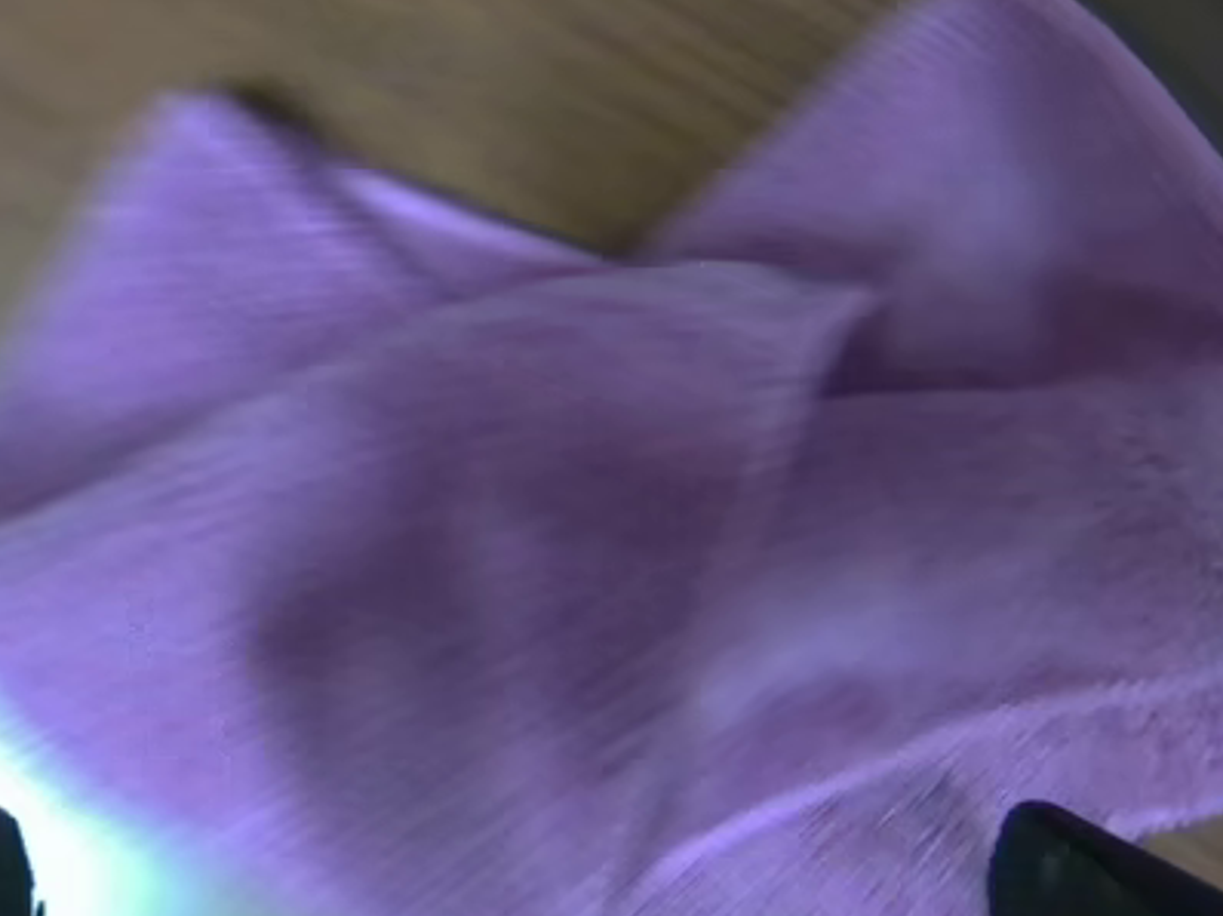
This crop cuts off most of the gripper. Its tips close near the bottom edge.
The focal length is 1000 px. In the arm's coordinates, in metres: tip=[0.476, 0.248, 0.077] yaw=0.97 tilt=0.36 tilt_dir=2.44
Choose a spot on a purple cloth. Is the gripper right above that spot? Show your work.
Purple cloth: pixel (570, 585)
Going straight down, the gripper lands at: (479, 700)
Error right in the image ≈ 0.015 m
Error up in the image ≈ 0.020 m
Image right, in the arm's axes = (cos(yaw), sin(yaw)) = (cos(0.97), sin(0.97)) = (0.565, 0.825)
Image up, in the arm's axes = (-sin(yaw), cos(yaw)) = (-0.825, 0.565)
Move = error right × image right + error up × image up = 0.015 × (0.565, 0.825) + 0.020 × (-0.825, 0.565) = (-0.008, 0.024) m
Goal = tip + move = (0.476, 0.248) + (-0.008, 0.024) = (0.468, 0.272) m
Distance to move = √((-0.008)² + 0.024²) = 0.025 m
Lined up (within 0.02 m)? 0.025 ≥ 0.02, so no
